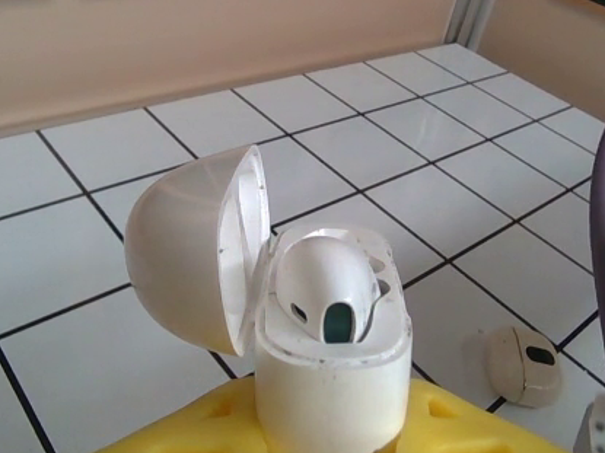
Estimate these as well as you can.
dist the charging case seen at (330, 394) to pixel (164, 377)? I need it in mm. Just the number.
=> 283
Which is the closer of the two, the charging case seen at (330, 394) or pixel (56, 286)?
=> charging case seen at (330, 394)
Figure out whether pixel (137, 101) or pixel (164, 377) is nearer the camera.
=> pixel (164, 377)
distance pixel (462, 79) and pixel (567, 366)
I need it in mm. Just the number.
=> 446
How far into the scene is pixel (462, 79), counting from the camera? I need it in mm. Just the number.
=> 731
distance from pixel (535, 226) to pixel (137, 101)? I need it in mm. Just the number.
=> 407
